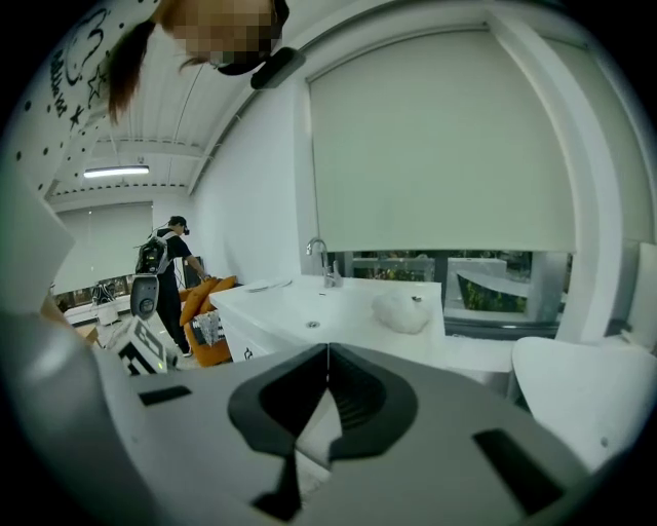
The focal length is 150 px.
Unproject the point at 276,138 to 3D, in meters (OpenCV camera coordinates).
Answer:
(-0.411, -0.948, 0.951)

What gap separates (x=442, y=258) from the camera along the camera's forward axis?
70.0 centimetres

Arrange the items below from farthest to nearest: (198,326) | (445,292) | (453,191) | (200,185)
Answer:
(200,185)
(198,326)
(445,292)
(453,191)

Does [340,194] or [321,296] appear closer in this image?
[321,296]

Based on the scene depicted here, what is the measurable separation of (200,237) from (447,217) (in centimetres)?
362.2

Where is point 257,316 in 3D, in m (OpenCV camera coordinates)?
(-0.241, 0.177, 0.462)

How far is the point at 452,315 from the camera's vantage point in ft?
2.978

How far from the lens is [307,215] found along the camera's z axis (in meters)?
1.011

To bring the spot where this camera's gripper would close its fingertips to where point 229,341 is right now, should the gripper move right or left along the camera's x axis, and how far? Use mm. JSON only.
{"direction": "left", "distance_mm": 571}

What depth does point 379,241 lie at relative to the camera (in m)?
0.840

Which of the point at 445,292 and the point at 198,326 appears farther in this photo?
the point at 198,326

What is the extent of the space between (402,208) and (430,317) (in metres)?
0.577

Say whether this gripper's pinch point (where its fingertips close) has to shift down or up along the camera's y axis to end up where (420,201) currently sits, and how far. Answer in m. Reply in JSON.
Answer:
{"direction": "up", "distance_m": 0.359}

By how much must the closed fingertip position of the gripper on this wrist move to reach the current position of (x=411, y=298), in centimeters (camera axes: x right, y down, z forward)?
(22.4, 4.3, 27.8)

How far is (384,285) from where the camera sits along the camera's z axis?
0.674 meters

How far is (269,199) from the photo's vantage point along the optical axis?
1064 millimetres

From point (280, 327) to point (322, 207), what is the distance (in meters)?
0.843

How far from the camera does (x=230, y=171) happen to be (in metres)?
1.446

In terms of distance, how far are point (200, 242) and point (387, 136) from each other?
342.5 centimetres

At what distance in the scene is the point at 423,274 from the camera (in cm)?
126.8

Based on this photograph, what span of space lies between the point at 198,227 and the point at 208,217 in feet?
2.912

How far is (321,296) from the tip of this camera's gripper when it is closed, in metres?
0.630

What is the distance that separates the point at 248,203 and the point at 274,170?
1.408 feet

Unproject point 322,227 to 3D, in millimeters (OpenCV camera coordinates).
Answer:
(-55, -244, 1048)

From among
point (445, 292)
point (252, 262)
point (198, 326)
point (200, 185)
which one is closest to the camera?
point (445, 292)

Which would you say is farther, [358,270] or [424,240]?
[358,270]

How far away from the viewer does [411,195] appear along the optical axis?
2.299 ft
